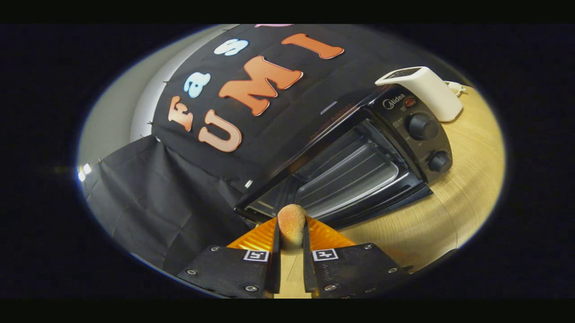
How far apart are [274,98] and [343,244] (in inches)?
26.73

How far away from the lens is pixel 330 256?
2.40 inches

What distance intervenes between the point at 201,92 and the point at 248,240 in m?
0.890

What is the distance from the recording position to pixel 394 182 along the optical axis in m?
0.174

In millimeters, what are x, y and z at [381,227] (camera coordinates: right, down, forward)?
(142, 108, 181)

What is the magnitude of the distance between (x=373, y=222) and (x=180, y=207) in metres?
1.050

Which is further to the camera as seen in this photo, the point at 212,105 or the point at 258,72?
the point at 212,105

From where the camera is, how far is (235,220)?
97.3 centimetres

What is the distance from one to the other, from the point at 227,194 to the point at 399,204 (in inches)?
42.57

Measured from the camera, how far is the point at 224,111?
67.5 centimetres

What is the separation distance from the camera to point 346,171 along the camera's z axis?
282 millimetres

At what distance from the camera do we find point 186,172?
91.2cm

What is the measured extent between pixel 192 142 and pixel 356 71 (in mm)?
1078

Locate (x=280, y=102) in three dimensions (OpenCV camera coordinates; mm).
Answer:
(-50, -339, 612)

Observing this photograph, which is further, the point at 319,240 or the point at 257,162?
the point at 257,162

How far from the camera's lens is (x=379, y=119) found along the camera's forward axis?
0.400ft

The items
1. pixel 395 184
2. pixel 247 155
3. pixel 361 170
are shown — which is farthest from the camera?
pixel 247 155

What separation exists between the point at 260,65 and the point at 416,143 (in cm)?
68.9

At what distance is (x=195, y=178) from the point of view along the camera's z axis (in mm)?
940

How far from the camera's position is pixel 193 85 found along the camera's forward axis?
0.577 m

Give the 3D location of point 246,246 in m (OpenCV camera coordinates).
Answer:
(-0.030, 0.061, 0.081)

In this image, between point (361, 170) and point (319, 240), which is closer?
point (319, 240)

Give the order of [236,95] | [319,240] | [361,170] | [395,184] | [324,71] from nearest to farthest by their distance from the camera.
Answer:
[319,240], [395,184], [361,170], [324,71], [236,95]
